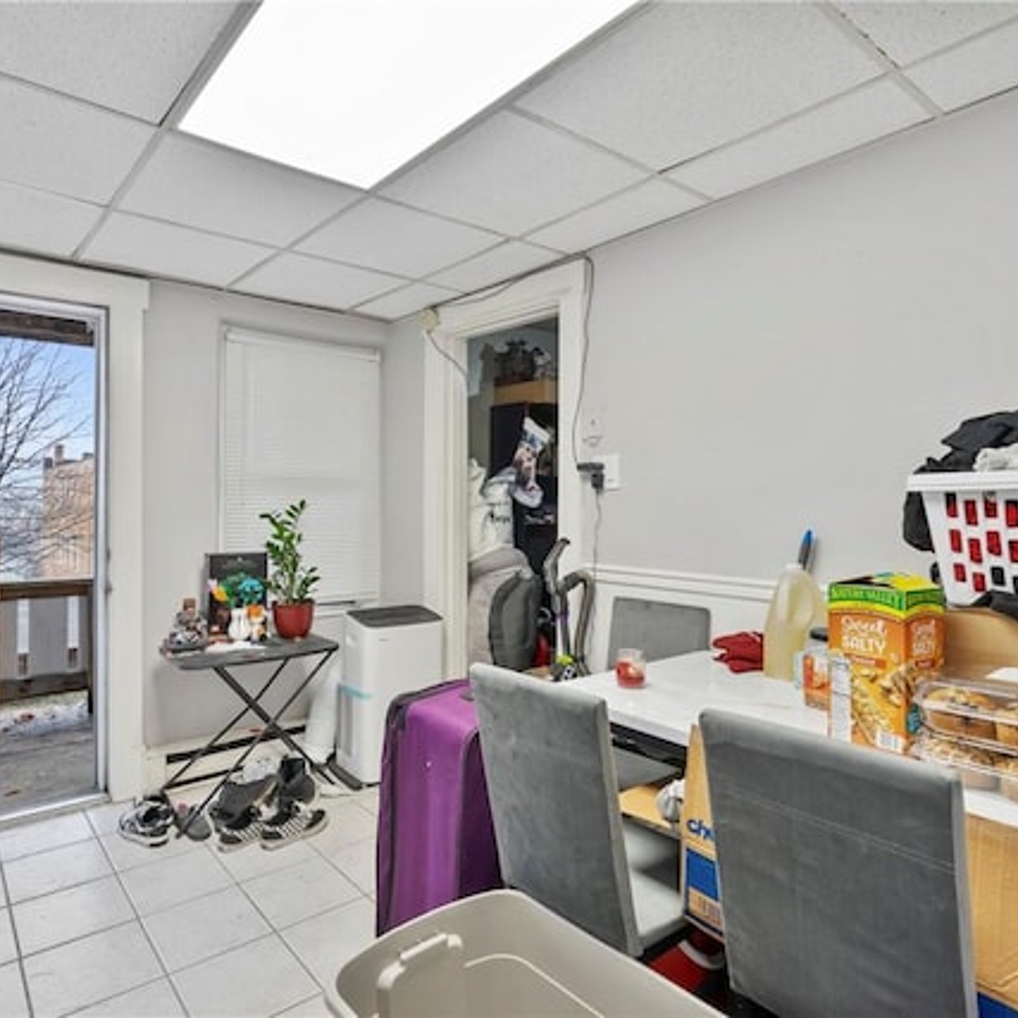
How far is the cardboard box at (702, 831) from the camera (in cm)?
131.0
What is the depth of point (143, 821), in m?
2.90
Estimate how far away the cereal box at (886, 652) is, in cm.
129.2
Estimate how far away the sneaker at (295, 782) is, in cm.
314.5
